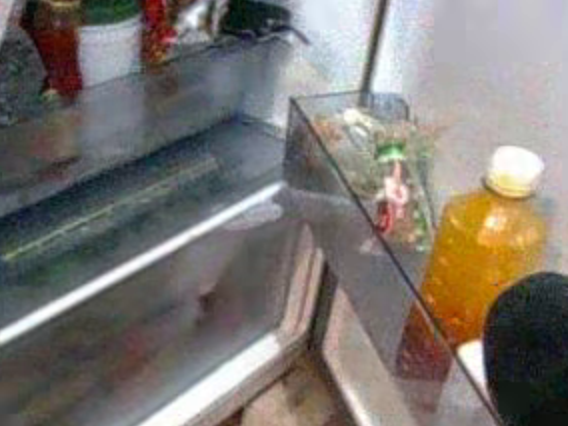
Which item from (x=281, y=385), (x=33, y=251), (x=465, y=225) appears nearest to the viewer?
(x=465, y=225)

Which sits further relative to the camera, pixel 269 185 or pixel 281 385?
pixel 281 385

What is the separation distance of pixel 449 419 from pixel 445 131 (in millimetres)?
333

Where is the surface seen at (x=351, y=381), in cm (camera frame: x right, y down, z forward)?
(8.0, 20.7, 100.3)

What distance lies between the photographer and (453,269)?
55.1cm

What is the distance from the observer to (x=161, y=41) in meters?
0.802

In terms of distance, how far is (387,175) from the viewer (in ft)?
2.476

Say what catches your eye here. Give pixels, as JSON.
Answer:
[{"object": "bottom drawer", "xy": [117, 327]}]

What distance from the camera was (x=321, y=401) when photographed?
1073 mm

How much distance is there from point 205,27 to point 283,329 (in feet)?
1.297

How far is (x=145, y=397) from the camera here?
0.876 metres

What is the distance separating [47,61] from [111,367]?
0.302 metres

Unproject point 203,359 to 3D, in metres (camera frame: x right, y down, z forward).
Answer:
(-0.096, 0.171, 0.938)

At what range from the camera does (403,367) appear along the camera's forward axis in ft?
2.035

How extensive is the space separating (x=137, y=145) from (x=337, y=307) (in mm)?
314

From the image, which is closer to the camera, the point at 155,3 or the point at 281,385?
the point at 155,3

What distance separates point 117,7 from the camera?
771 mm

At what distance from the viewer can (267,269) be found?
3.117 ft
